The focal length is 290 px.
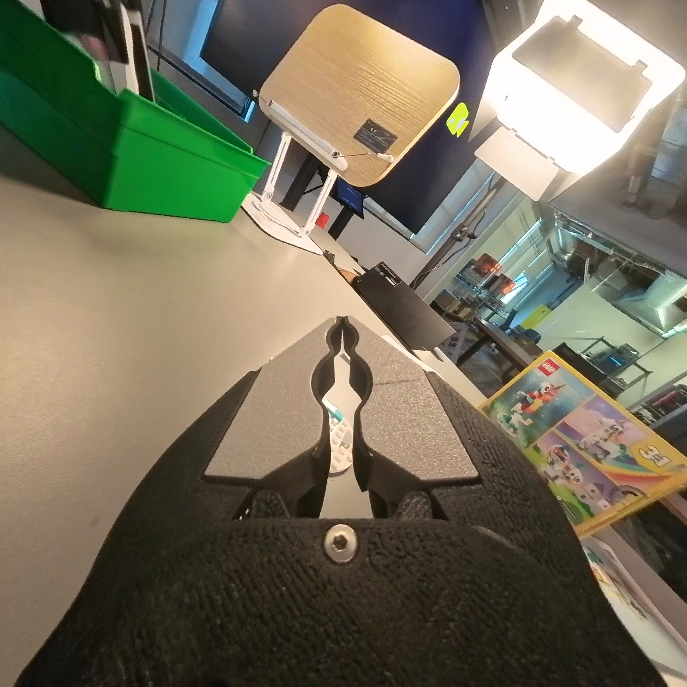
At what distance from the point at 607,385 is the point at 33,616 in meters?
6.61

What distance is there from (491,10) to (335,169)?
5.548 ft

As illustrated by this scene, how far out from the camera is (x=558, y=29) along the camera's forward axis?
0.38 meters

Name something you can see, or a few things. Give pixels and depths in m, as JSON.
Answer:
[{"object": "bright lamp panel", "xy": [580, 74], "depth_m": 0.378}, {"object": "black flat box", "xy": [405, 312], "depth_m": 0.627}, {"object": "grey table", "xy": [111, 297], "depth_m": 0.195}, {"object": "white round studded lego plate", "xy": [340, 438], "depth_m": 0.218}, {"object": "yellow lego box", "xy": [594, 442], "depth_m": 0.351}, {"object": "green bin", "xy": [156, 171], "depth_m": 0.276}]

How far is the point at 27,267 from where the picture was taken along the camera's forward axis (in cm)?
17.3

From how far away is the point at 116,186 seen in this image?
25.7cm

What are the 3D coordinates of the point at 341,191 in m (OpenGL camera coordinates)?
(-0.009, 0.851, -1.612)

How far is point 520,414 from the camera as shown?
0.42 meters

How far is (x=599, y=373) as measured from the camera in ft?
8.49

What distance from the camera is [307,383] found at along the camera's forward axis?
0.300ft

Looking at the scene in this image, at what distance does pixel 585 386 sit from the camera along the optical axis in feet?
1.24

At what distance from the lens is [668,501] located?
1.50 meters

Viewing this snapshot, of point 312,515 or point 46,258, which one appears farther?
point 46,258

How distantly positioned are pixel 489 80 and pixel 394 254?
14.594ft

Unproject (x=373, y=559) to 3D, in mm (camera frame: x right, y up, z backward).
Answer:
(5, -36, -48)

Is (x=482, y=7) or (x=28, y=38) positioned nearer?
(x=28, y=38)

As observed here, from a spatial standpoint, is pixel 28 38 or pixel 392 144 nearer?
pixel 28 38

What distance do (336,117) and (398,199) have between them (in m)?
1.61
